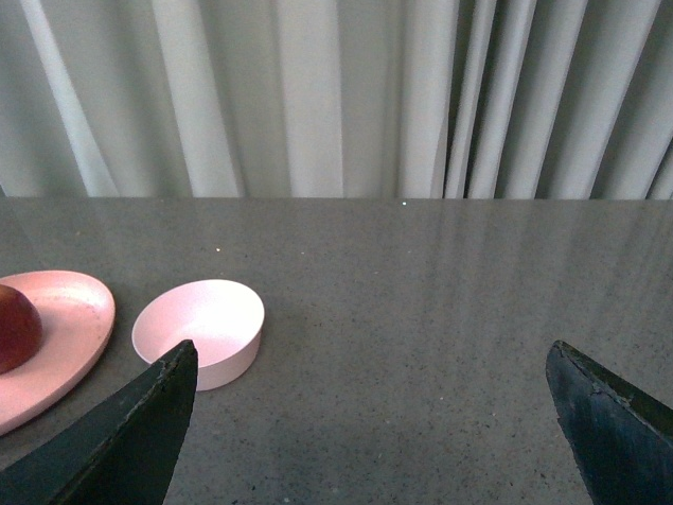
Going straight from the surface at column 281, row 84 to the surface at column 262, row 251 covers 25 cm.
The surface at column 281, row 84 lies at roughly 63 cm from the camera.
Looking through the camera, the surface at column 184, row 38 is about 58 cm away.
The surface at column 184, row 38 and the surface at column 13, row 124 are 34 cm apart.
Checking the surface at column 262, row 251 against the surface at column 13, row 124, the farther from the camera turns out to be the surface at column 13, row 124.
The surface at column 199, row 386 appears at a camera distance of 37 cm.
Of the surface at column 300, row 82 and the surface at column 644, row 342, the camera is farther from the surface at column 300, row 82.
